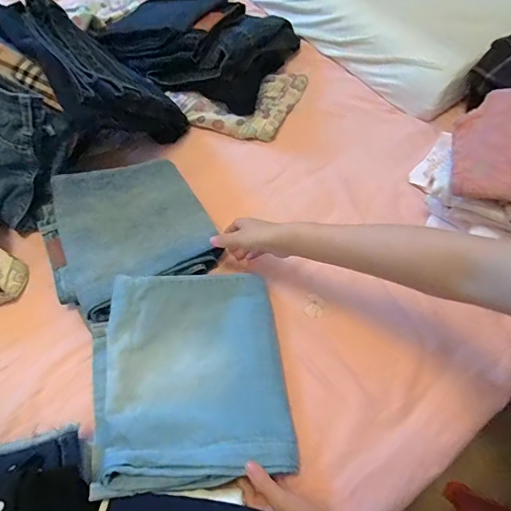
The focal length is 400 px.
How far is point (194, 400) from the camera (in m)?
0.498
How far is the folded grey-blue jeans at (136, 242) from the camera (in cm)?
63.1
